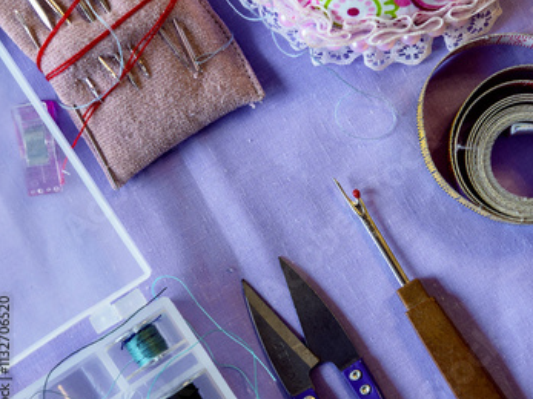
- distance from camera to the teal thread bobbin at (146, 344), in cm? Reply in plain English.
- Relative to the camera, the teal thread bobbin at (146, 344) sits at a depth of 42.9 cm.
